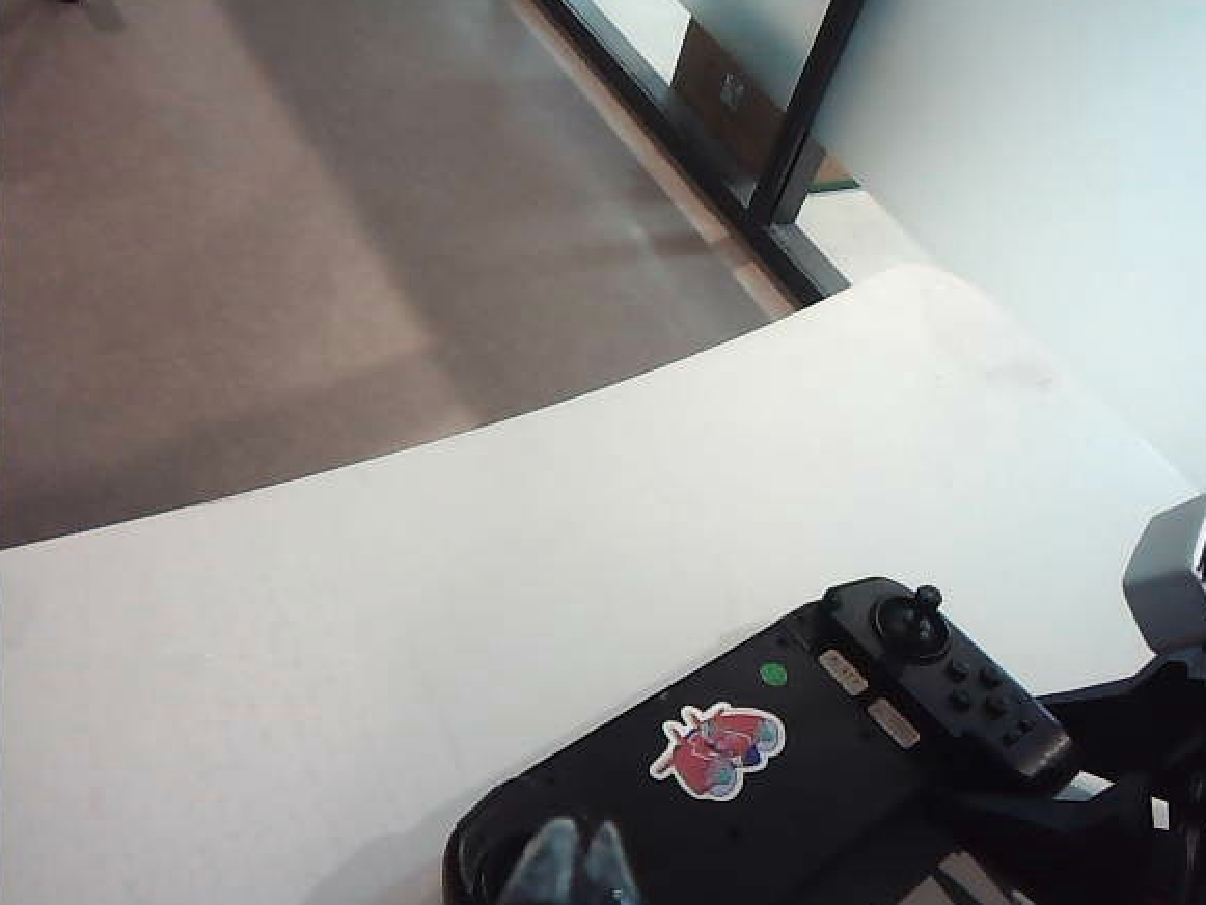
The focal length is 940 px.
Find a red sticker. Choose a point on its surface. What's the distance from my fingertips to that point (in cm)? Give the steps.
Where the fingertips would meet: at (579, 867), depth ~ 9.5 cm
Red sticker: at (721, 746), depth ~ 32.2 cm
Forward = object depth - fingertip depth = 32.2 - 9.5 = 22.7 cm
Right of the fingertips ~ 2.6 cm
Down from the fingertips ~ 5.0 cm
Total distance = sqrt(forward**2 + right**2 + down**2) = sqrt(22.7**2 + 2.6**2 + 5.0**2) = 23.4 cm
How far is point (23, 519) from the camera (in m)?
1.029
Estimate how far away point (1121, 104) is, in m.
1.057
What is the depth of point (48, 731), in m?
0.285
